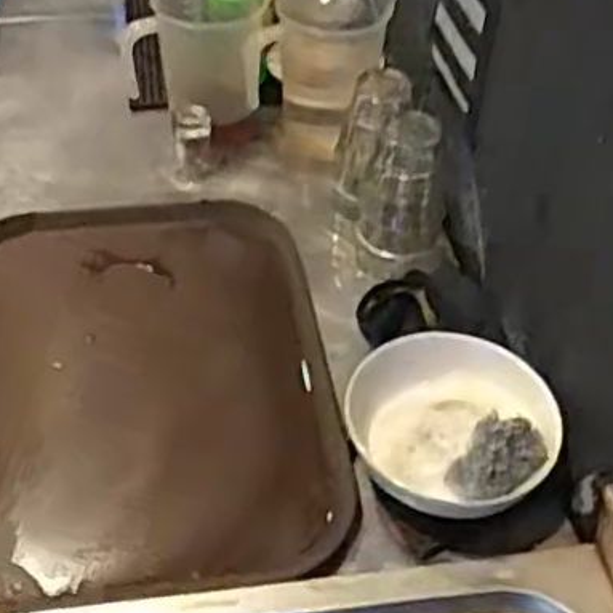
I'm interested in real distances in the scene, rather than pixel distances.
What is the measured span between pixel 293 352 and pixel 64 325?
202 millimetres

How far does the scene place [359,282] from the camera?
0.853 metres

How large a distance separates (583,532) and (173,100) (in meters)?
0.595

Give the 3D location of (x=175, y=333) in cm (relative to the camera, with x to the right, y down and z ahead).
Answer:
(-11.7, 2.4, 83.5)

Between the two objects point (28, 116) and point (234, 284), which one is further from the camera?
point (28, 116)

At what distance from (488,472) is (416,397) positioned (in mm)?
93

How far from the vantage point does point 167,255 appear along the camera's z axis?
2.796ft

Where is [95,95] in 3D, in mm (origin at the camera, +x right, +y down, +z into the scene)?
(-246, -246, 1073)

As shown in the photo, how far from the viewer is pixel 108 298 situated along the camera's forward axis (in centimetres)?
84.0

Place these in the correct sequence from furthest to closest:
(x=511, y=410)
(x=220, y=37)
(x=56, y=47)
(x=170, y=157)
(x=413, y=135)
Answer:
(x=56, y=47)
(x=170, y=157)
(x=220, y=37)
(x=413, y=135)
(x=511, y=410)

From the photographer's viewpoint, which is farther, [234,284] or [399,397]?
[234,284]

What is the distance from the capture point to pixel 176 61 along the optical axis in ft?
3.107

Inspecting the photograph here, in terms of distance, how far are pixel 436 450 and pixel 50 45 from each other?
2.478 ft

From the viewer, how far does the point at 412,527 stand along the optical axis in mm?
671

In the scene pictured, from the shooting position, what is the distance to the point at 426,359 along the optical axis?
72.0 centimetres

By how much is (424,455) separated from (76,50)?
74.3 cm

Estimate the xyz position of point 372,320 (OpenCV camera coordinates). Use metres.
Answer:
(0.056, 0.012, 0.805)

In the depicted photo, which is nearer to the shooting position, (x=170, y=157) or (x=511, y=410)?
(x=511, y=410)

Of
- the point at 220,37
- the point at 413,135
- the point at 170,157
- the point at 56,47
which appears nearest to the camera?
the point at 413,135

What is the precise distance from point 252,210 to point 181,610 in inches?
15.53

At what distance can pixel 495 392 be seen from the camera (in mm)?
707

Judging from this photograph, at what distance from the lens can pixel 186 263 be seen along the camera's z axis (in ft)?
2.805

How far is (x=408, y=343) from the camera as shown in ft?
2.364
